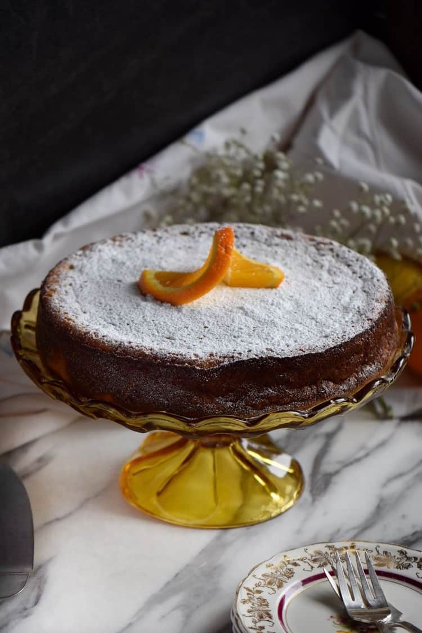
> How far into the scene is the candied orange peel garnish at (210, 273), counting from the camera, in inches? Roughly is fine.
roughly 32in
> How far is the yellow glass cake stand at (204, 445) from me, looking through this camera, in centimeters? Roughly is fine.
roughly 89cm
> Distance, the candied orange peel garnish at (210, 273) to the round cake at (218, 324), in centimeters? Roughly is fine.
roughly 4cm
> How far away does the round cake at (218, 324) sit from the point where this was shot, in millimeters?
roughly 795mm
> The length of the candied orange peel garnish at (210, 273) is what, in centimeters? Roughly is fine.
roughly 9cm
